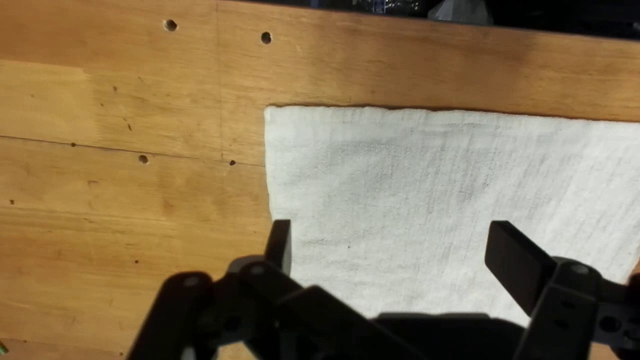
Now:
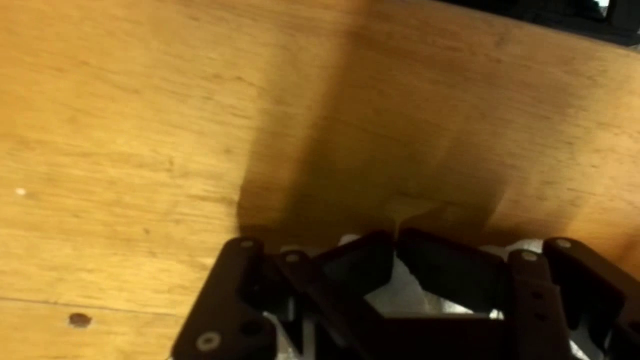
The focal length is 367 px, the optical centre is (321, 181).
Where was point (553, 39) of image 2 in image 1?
[514, 30]
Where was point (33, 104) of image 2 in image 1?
[307, 77]
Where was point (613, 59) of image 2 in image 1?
[543, 35]
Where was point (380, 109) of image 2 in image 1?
[442, 67]
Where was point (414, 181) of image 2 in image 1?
[459, 98]
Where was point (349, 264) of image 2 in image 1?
on the gripper
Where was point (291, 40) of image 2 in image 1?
[405, 43]
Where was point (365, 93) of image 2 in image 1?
[435, 61]
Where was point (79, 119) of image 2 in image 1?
[322, 82]
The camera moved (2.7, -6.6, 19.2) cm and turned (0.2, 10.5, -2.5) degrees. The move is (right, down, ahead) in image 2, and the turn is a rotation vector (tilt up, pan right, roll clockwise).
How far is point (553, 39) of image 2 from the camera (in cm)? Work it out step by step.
Match in image 1: (514, 30)
Lens distortion: small
Corrected for the turn = (514, 30) rotated by (-0.2, -10.5, 2.5) degrees = (440, 49)
Disparity in x = 440 − 553 = -113 px
Pixels from centre = 440 − 321 = 119 px
Depth = (focal length × move right − pixels from centre × move ahead) ÷ disparity = (367 × 2.7 − 119 × 19.2) ÷ (-113) = (990.9 − 2284.8) ÷ (-113) = -1293.9 ÷ (-113) = 11.5 cm
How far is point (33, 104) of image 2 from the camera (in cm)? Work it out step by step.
Match in image 1: (307, 77)
Lens distortion: small
Corrected for the turn = (307, 77) rotated by (-0.2, -10.5, 2.5) degrees = (243, 74)
Disparity in x = 243 − 33 = 210 px
Pixels from centre = 243 − 321 = -78 px
Depth = (focal length × move right − pixels from centre × move ahead) ÷ disparity = (367 × 2.7 − (-78) × 19.2) ÷ 210 = (990.9 − (-1497.6)) ÷ 210 = 2488.5 ÷ 210 = 11.8 cm
